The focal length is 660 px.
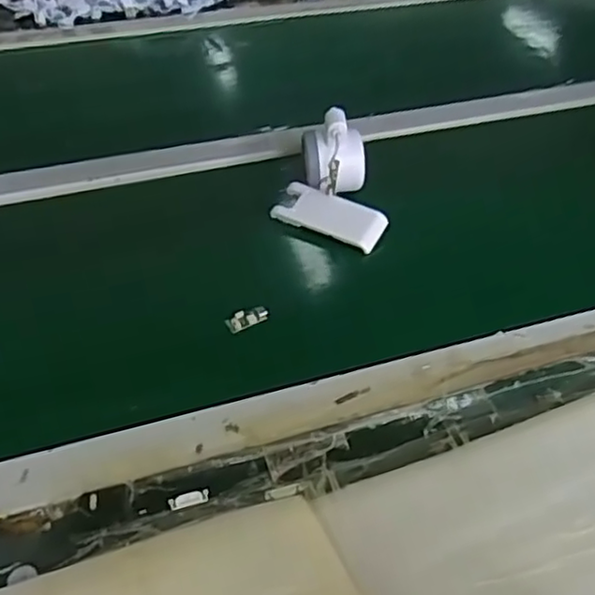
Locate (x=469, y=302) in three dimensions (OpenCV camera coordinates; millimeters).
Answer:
(200, 6, 749)

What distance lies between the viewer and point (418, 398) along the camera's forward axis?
0.45 metres

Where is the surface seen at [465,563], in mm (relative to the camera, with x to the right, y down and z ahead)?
(98, 156, 370)

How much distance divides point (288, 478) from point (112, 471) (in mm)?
111

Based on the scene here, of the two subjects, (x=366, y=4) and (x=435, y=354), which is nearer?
(x=435, y=354)

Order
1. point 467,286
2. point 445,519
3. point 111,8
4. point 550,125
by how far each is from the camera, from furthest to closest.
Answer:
point 111,8 → point 467,286 → point 550,125 → point 445,519

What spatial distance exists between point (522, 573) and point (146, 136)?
2.737ft

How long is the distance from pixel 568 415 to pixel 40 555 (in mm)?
338

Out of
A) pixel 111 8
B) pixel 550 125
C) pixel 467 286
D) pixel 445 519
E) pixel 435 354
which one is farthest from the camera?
pixel 111 8

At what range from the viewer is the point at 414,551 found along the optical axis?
1.227ft

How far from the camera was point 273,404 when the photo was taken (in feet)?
1.50

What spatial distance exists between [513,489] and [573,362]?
0.12 meters

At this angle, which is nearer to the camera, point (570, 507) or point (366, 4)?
point (570, 507)

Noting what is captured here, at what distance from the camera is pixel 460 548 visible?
376mm

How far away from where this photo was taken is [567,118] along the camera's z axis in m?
0.63

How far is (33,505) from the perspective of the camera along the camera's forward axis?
408 millimetres

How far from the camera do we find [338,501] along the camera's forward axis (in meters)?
0.39

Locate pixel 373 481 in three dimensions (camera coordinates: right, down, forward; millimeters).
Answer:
(48, 116, 406)

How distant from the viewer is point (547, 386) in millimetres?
456

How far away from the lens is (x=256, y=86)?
1010 millimetres

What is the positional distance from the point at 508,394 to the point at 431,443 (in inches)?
2.80

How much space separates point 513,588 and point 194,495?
198mm
